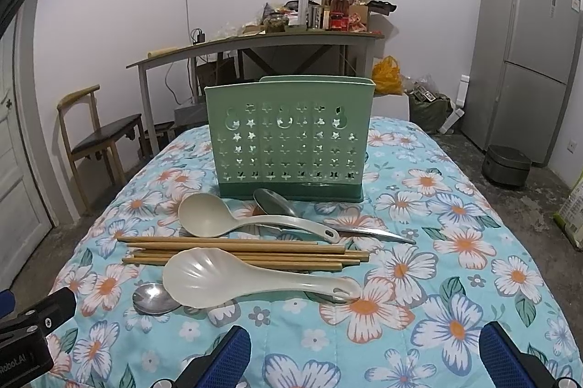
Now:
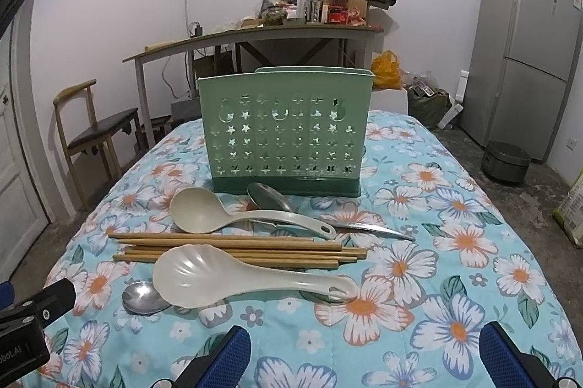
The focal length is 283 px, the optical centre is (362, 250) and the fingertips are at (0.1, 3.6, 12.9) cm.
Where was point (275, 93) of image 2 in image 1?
[279, 101]
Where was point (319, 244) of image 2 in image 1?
[323, 247]
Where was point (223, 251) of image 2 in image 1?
[230, 254]
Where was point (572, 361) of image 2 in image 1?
[569, 359]
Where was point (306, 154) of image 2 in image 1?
[310, 161]
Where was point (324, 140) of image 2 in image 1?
[327, 147]
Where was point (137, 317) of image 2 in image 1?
[147, 317]
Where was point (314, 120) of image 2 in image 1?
[317, 128]
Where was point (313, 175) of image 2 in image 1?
[317, 181]
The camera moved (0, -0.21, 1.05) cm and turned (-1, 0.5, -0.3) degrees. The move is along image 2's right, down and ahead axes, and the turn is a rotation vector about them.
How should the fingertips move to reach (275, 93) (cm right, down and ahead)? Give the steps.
Same point in image 1: (279, 101)
Lens distortion: too large to triangulate
Estimated depth ≈ 23.6 cm
Right of the camera ≈ -8.5 cm
Down from the camera ≈ -15.4 cm
From the fingertips = (right, down, depth) − fingertips = (-8.5, -15.4, 23.6) − (0.1, 3.6, 12.9) = (-8.6, -19.0, 10.7) cm
Between the fingers? no
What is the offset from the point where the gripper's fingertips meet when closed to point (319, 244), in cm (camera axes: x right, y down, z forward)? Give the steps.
Same point in image 1: (323, 247)
Lens distortion: small
Corrected for the turn = (323, 247) rotated by (1, -0.5, 0.3) degrees = (320, 242)
Disparity in y = 242 − 244 = -2 px, too small to triangulate
Estimated depth ≈ 24.2 cm
Right of the camera = (x − centre x) × depth ÷ focal length = (319 − 362) × 24.2 ÷ 283 = -3.7 cm
Down from the camera = (y − centre y) × depth ÷ focal length = (244 − 250) × 24.2 ÷ 283 = -0.5 cm
From the fingertips = (right, down, depth) − fingertips = (-3.7, -0.5, 24.2) − (0.1, 3.6, 12.9) = (-3.8, -4.1, 11.3) cm
Between the fingers? no
